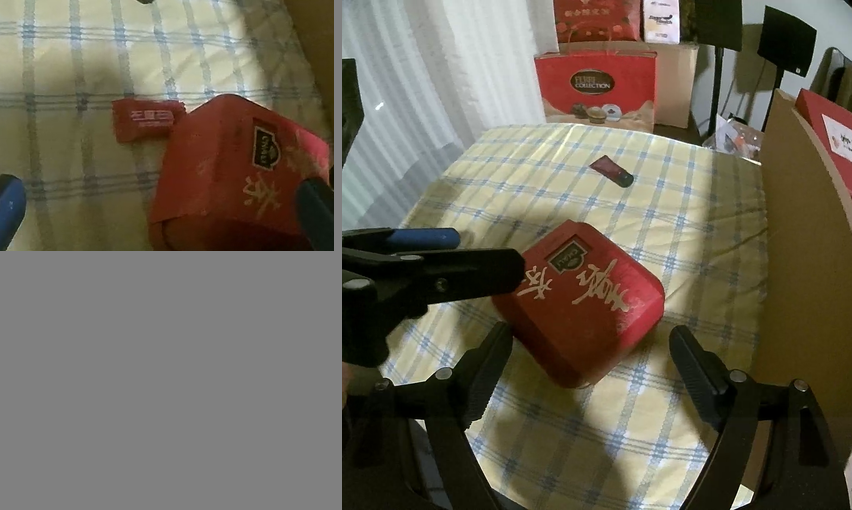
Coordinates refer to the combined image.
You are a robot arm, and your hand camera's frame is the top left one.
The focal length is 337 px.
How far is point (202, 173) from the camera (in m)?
0.13
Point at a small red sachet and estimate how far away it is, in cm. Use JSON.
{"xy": [145, 118], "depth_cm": 18.9}
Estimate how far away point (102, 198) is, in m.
0.16
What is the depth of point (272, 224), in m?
0.12
